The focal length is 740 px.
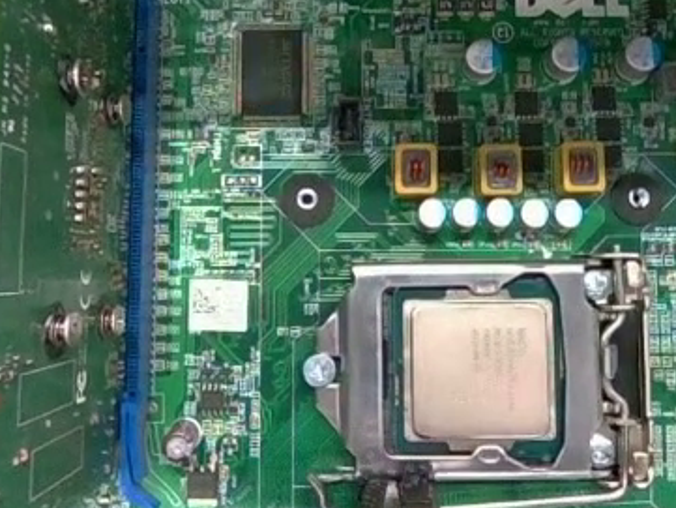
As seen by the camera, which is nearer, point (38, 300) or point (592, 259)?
point (38, 300)

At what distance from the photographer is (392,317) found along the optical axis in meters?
0.163

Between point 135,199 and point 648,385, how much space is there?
118 mm

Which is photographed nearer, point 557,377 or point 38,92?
point 38,92

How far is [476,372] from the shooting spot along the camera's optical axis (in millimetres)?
161

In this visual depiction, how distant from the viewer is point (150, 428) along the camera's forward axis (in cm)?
16.6

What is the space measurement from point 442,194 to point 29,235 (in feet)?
0.293

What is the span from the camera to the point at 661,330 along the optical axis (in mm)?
166

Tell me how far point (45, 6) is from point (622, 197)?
0.410 feet

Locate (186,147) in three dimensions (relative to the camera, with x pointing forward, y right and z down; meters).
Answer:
(0.169, -0.035, -0.025)

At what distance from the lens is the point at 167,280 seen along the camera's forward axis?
16.8 cm

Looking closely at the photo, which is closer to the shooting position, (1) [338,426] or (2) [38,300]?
(2) [38,300]

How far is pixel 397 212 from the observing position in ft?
0.550

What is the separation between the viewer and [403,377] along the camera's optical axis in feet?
0.531

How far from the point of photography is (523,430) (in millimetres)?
160

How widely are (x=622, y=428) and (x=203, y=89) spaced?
120 millimetres

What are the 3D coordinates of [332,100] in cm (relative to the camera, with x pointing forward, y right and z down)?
(16.9, -0.1, -3.5)

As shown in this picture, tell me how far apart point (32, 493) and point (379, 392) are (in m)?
0.074

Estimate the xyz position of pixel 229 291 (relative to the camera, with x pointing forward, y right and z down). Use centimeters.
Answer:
(16.7, -2.4, 0.8)

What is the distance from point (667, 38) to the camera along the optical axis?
0.552 ft

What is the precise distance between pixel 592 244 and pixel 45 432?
0.118 meters
